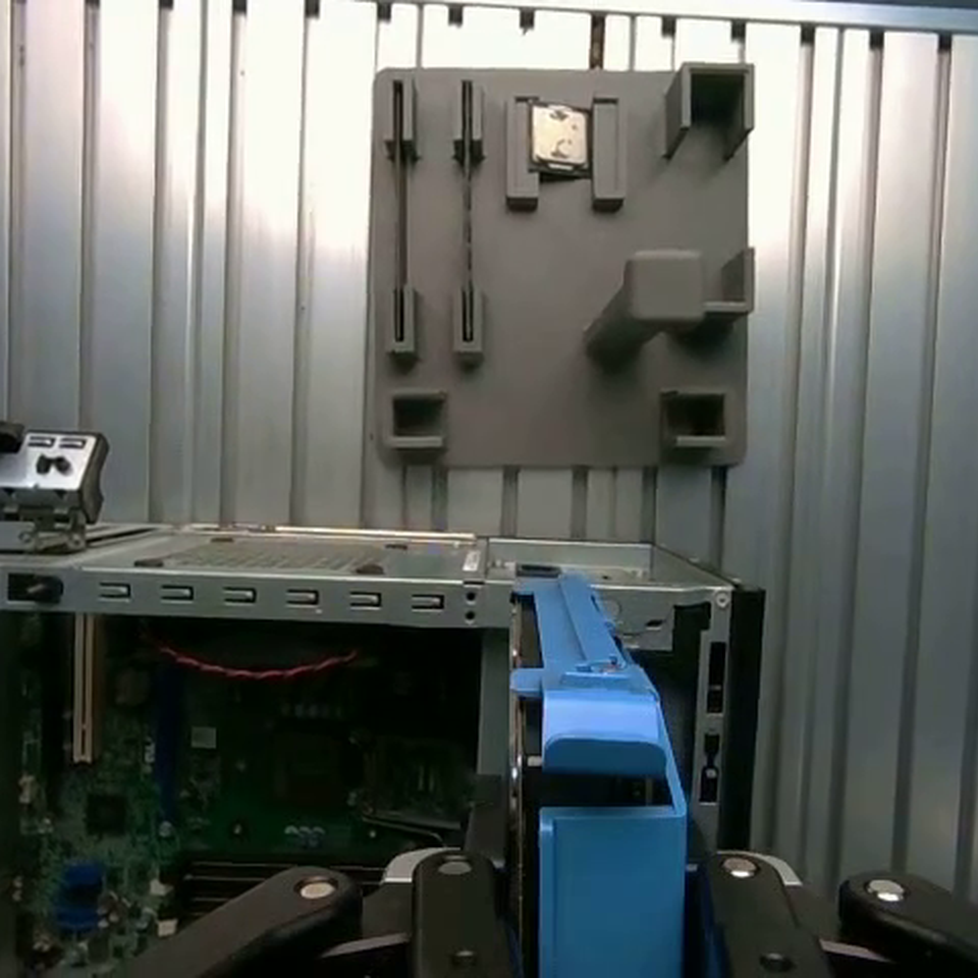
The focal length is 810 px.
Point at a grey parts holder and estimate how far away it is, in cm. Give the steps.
Location: (563, 255)
Edge pixels: (562, 72), (562, 465)
Size in the image = 465 - 72 = 393 px
Real size ≈ 21.6 cm
Distance from the camera = focal length * real size / size in the image = 810 * 21.6 / 393 = 44.5 cm
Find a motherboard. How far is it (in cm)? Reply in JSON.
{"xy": [206, 754], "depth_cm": 43.8}
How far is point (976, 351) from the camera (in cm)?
46.3
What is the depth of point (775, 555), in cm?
46.4
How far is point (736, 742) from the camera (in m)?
0.295
